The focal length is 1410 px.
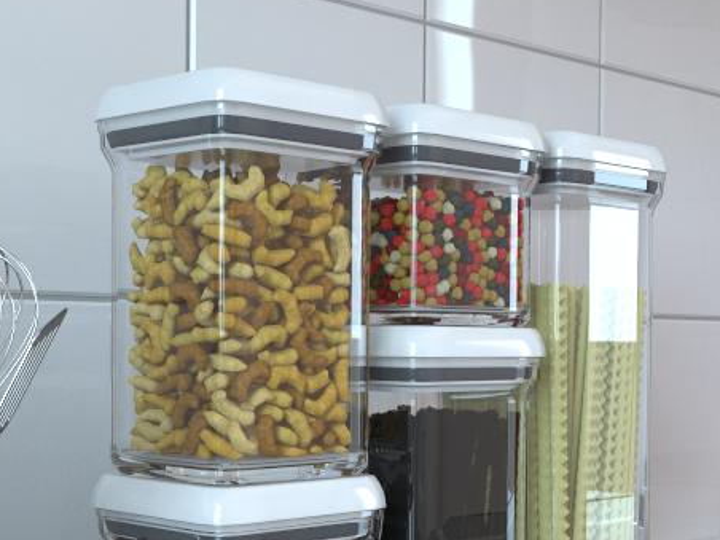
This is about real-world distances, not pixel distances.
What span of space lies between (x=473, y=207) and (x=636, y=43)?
49 cm

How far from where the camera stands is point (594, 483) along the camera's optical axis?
2.32 ft

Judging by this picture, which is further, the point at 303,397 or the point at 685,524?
the point at 685,524

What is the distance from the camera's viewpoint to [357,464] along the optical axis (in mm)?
596

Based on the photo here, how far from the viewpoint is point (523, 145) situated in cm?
67

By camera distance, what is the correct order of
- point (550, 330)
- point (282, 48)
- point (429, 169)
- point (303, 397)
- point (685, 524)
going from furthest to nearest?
point (685, 524), point (282, 48), point (550, 330), point (429, 169), point (303, 397)

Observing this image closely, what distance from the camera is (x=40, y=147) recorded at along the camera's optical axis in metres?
0.74

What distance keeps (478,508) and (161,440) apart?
0.16 metres

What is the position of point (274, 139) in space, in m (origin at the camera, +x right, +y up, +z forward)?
(-0.03, 0.05, 0.57)

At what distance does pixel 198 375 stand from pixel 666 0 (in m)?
0.69

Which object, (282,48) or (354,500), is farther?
(282,48)

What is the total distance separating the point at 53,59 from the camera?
75 cm

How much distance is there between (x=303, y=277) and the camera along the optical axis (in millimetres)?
579

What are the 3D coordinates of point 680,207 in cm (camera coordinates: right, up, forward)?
(26, 5, 113)

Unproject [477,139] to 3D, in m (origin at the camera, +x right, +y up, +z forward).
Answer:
(0.05, 0.06, 0.64)

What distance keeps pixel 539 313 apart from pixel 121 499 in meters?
0.23

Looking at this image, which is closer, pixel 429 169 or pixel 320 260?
pixel 320 260

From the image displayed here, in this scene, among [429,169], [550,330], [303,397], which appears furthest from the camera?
[550,330]

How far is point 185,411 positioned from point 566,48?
56 centimetres

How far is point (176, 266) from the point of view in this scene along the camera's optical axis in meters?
0.57

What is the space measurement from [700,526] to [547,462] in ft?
1.62

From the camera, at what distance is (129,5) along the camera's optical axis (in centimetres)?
78

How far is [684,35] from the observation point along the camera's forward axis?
3.73 ft
